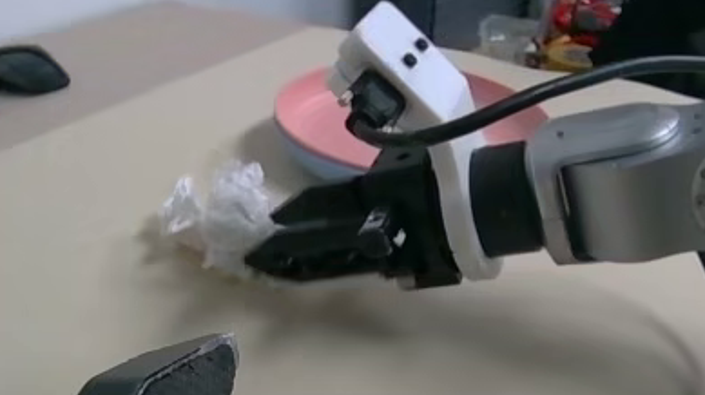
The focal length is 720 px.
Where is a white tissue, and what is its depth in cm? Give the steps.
Pixel: (220, 221)
Opposite edges: (203, 252), (240, 164)
Size in the image = sqrt((240 - 203)^2 + (252 - 164)^2) = 95 px
Real size: about 5.2 cm
Distance = focal length * real size / size in the image = 720 * 5.2 / 95 = 39.4 cm
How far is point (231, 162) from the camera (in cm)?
48.2
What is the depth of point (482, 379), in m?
0.315
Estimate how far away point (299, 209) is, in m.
0.343
